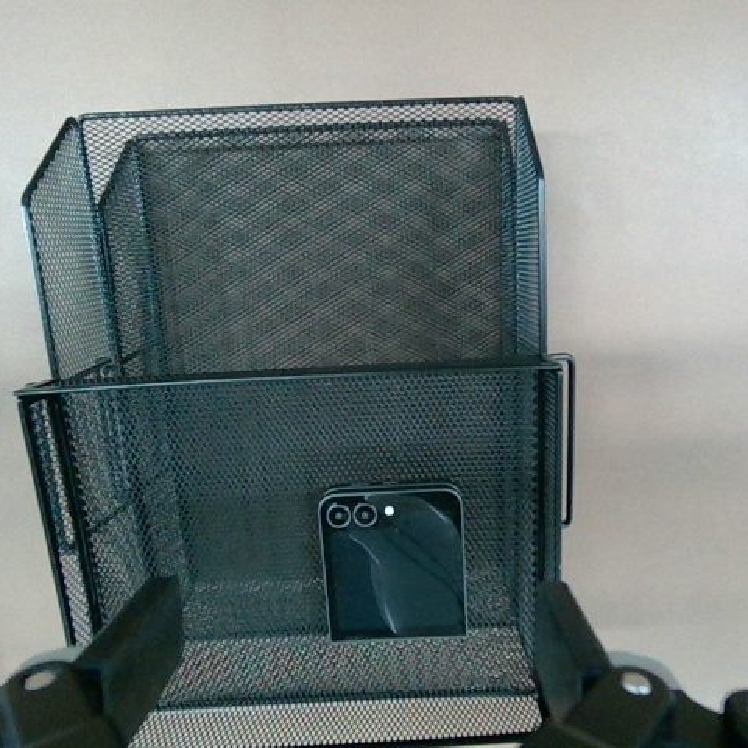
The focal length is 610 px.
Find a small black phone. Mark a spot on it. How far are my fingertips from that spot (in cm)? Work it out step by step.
Where the fingertips would meet: at (364, 596), depth ~ 16.4 cm
Small black phone: at (391, 536), depth ~ 30.0 cm
Forward = object depth - fingertip depth = 30.0 - 16.4 = 13.6 cm
Right of the fingertips ~ 0.5 cm
Down from the fingertips ~ 2.0 cm
Total distance = sqrt(forward**2 + right**2 + down**2) = sqrt(13.6**2 + 0.5**2 + 2.0**2) = 13.8 cm
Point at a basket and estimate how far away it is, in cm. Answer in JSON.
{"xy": [190, 479], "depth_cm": 43.5}
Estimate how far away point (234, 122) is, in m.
0.359
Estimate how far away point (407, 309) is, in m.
0.415
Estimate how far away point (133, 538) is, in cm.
37.0
